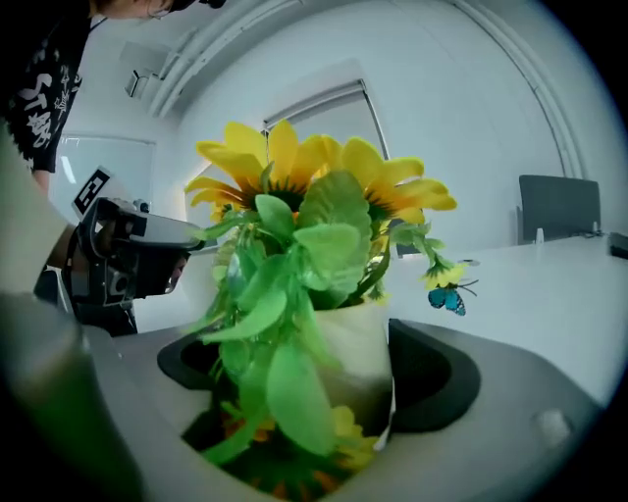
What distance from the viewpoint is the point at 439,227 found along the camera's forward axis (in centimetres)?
46.0

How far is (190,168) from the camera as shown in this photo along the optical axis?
1.119 metres

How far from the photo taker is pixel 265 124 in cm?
85.2

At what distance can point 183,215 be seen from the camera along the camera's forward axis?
1422 mm

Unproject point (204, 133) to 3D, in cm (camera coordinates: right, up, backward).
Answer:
(-96.0, 102.3, -94.3)

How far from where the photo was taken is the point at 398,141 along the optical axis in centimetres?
45.3

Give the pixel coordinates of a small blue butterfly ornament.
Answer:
[446, 298]

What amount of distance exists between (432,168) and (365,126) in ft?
1.480

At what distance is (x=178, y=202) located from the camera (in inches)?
53.93

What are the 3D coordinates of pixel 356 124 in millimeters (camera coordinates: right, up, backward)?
(243, 691, -661)

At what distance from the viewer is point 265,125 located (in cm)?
85.6

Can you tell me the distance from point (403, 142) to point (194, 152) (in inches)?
65.13

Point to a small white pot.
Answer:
(358,358)

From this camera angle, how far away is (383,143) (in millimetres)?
636

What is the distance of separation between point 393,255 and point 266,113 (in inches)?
45.07
